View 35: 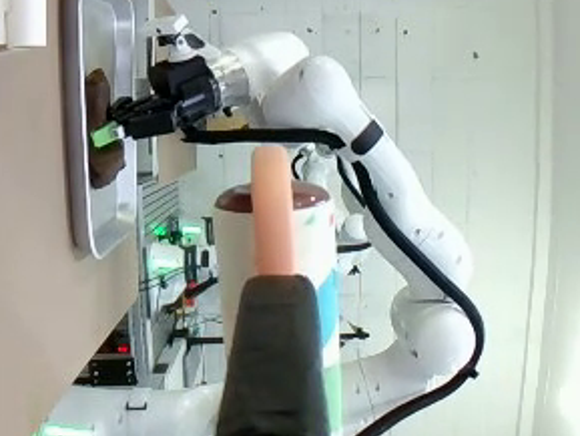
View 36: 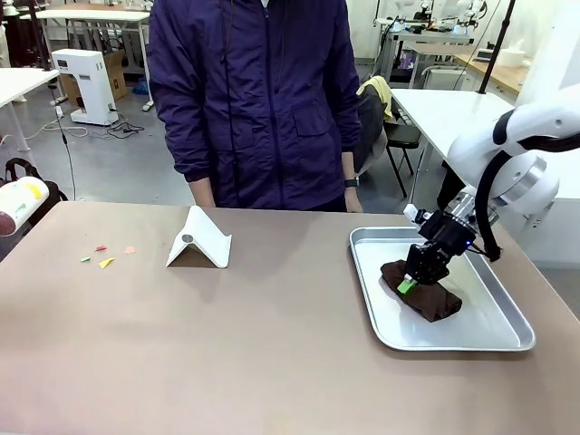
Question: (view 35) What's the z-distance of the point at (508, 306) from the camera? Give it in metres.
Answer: 4.40 m.

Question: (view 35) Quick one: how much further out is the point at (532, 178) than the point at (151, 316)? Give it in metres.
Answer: 1.92 m.

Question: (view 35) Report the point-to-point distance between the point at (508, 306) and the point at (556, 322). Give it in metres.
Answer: 0.37 m.

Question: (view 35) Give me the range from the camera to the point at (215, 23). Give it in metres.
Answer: 4.37 m.

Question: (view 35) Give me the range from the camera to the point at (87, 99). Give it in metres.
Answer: 0.89 m.

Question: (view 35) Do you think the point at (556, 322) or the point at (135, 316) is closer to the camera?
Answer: The point at (135, 316).

